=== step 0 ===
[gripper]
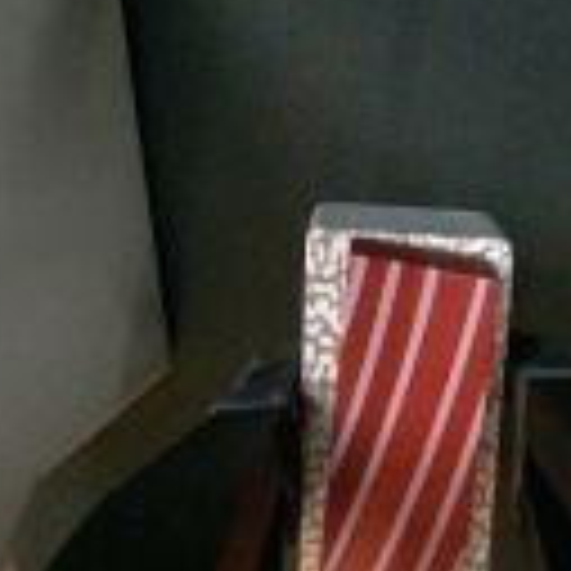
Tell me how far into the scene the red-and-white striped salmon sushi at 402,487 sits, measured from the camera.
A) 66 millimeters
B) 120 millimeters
B) 120 millimeters

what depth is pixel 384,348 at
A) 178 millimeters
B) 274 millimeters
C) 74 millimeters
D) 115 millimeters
D) 115 millimeters

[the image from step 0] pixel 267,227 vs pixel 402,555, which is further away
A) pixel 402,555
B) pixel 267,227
B) pixel 267,227

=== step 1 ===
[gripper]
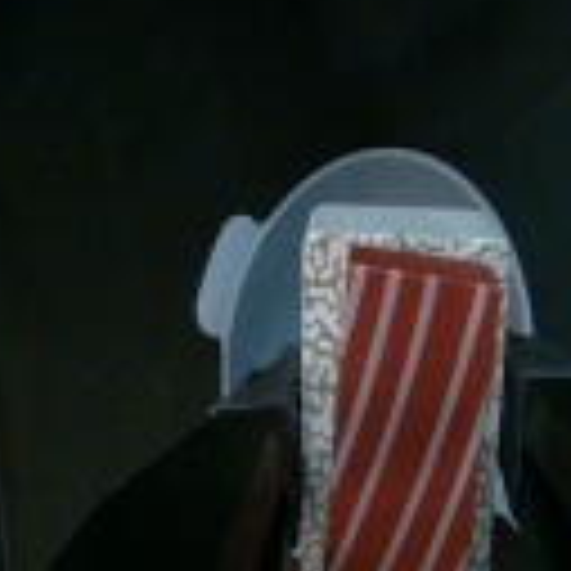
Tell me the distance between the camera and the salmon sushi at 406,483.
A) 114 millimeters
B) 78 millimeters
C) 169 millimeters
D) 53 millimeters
A) 114 millimeters

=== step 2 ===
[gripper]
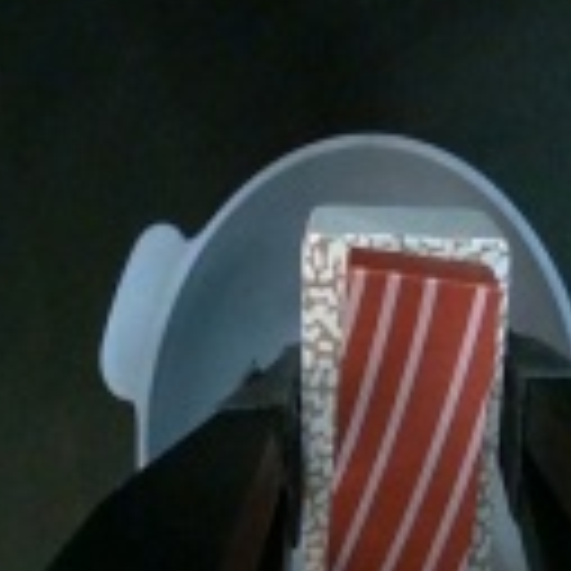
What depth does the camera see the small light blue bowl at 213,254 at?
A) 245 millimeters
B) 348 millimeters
A) 245 millimeters

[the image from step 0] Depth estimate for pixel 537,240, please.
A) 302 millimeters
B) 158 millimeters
B) 158 millimeters

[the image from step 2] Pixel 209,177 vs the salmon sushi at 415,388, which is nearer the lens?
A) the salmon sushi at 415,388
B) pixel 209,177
A) the salmon sushi at 415,388

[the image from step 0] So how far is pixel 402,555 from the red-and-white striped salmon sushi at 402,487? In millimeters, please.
10 millimeters.

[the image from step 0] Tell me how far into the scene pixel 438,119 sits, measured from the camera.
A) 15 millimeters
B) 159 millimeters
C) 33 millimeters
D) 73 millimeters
B) 159 millimeters

